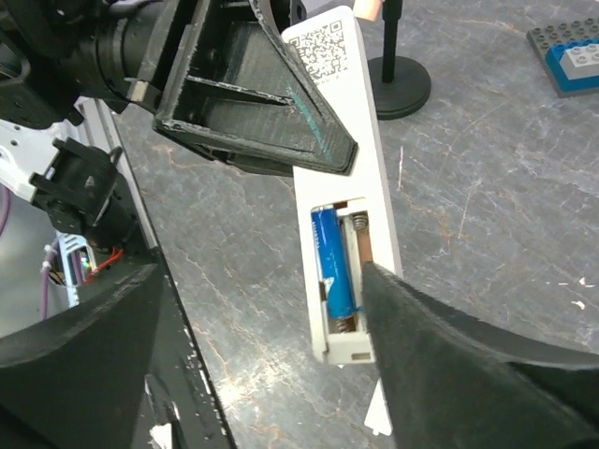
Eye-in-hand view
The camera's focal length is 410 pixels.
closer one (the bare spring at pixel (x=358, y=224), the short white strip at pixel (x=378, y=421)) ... the bare spring
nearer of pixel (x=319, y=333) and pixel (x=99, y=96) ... pixel (x=319, y=333)
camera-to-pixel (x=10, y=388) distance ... 5.7 cm
